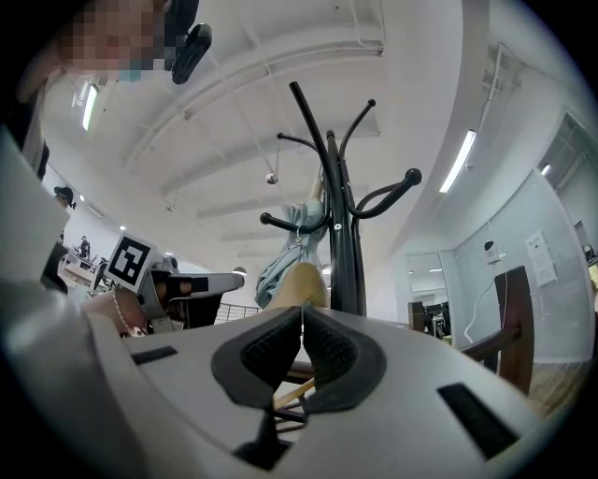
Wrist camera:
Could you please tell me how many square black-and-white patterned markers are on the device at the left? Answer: There is one square black-and-white patterned marker.
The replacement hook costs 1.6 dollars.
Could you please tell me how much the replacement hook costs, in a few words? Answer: 1.6 dollars
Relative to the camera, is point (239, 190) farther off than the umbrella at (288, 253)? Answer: Yes
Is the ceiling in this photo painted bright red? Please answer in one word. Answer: No
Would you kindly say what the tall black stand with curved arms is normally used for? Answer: It is normally used for hanging coats, hats and similar items.
